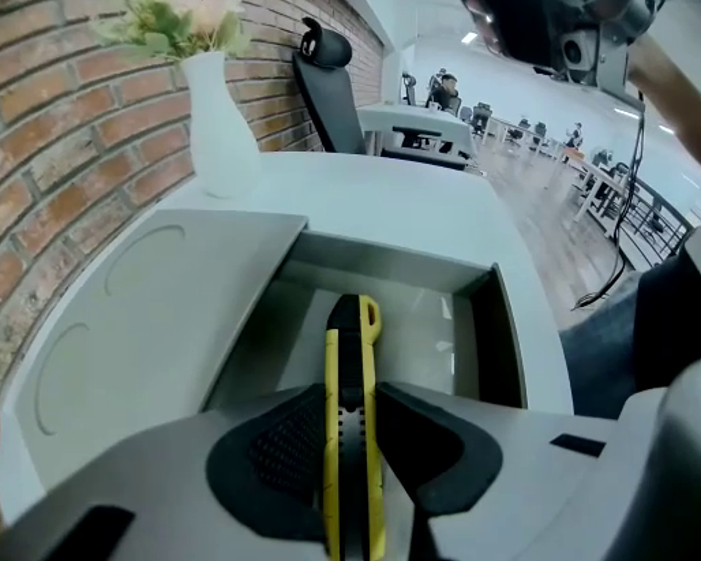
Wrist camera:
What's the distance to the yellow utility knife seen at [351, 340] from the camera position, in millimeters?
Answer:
Its depth is about 120 millimeters.
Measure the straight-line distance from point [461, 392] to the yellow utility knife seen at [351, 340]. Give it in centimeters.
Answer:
About 8.5 centimeters.
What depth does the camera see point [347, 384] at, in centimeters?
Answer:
Its depth is about 10.7 centimeters.
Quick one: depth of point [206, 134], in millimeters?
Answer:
Somewhere near 203 millimeters.
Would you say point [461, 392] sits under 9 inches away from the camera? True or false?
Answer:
True
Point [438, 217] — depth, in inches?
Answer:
9.5 inches or so.
